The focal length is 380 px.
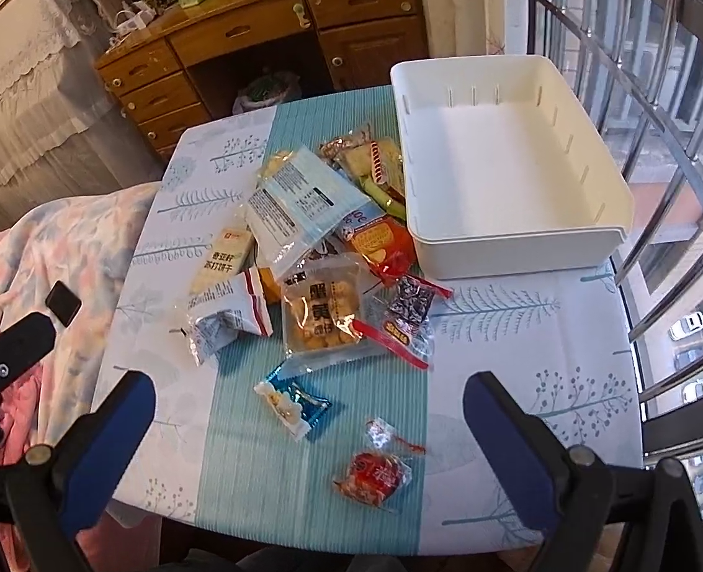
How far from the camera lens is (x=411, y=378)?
1.189ft

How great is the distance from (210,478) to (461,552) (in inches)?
10.32

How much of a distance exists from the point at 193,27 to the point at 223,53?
14.4cm

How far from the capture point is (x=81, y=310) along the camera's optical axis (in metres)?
0.667

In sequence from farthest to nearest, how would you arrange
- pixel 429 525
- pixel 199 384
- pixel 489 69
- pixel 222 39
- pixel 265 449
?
pixel 222 39
pixel 489 69
pixel 199 384
pixel 265 449
pixel 429 525

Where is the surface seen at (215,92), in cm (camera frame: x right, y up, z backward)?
(-52.2, 76.0, -128.6)

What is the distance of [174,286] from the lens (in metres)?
0.475

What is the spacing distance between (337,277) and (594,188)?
12.92 inches

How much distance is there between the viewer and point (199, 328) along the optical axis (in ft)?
1.211

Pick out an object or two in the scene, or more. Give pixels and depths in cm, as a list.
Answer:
- empty white bin (507, 159): 46.4 cm
- small red packet (372, 477): 29.7 cm
- blue wrapped snack (292, 406): 34.4 cm
- white pouch (223, 316): 37.7 cm

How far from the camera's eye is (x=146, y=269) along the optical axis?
1.649 ft

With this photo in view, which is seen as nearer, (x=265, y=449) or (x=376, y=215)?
(x=265, y=449)

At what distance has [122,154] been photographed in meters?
1.333

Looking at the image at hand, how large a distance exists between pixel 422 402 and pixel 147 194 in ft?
2.362

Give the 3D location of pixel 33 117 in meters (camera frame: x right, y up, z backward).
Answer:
(-1.280, 0.677, -1.022)

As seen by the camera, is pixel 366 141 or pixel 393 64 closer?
pixel 366 141

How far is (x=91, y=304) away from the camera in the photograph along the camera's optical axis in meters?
0.655

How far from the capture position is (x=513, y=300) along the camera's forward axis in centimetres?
37.6
